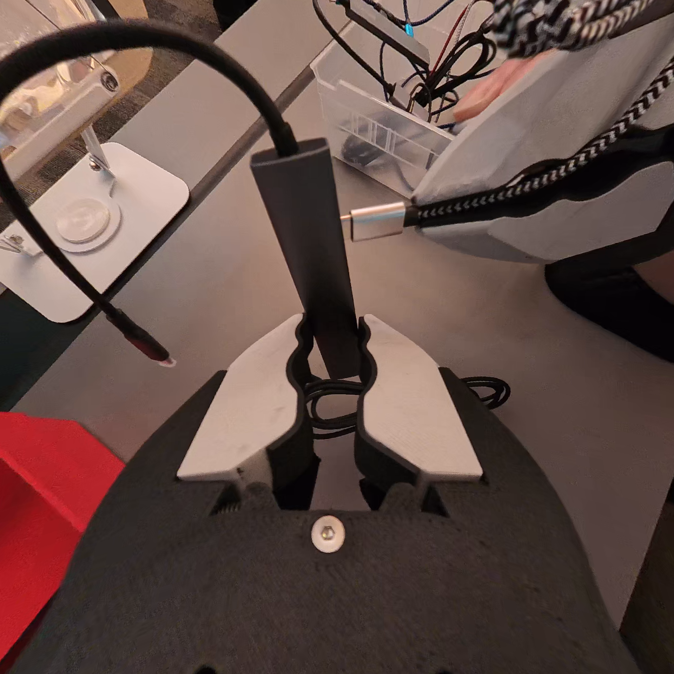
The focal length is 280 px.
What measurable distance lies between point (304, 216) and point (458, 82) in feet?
1.267

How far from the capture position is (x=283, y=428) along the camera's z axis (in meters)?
0.073

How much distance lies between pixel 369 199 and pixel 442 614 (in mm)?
379

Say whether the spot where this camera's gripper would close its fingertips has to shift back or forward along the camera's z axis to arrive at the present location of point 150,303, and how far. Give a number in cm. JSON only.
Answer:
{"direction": "forward", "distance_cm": 18.2}

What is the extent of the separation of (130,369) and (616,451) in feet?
1.626

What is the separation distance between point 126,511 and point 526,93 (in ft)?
0.453

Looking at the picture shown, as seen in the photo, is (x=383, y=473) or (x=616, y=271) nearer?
(x=383, y=473)

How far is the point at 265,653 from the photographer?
3.8 cm

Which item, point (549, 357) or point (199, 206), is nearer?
point (549, 357)

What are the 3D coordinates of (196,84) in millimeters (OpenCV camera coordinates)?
(-206, -370, 414)

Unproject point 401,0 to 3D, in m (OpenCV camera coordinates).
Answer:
(0.072, -0.376, 0.316)

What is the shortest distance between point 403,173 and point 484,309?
18.0cm

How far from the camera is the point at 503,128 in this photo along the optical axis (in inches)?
3.12

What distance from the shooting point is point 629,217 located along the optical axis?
0.101 metres

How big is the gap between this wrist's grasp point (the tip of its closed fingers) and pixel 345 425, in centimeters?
13.9

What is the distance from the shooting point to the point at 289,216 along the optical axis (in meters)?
0.082

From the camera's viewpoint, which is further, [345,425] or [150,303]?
[150,303]

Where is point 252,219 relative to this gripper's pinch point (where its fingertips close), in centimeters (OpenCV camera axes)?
(-10.4, -13.7, 20.7)

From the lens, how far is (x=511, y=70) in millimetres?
100

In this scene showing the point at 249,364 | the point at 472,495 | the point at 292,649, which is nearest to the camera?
the point at 292,649

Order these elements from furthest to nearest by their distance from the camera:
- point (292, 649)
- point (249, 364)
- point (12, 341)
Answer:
point (12, 341)
point (249, 364)
point (292, 649)

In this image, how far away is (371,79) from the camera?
0.348 m

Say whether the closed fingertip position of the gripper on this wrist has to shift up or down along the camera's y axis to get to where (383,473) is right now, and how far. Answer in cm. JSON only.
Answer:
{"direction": "down", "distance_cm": 4.3}

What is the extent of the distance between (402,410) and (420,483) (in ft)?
0.066

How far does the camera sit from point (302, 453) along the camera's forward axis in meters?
0.073

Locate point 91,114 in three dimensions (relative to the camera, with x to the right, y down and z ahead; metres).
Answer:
(-0.195, -0.177, 0.225)

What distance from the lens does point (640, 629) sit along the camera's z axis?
26.7cm
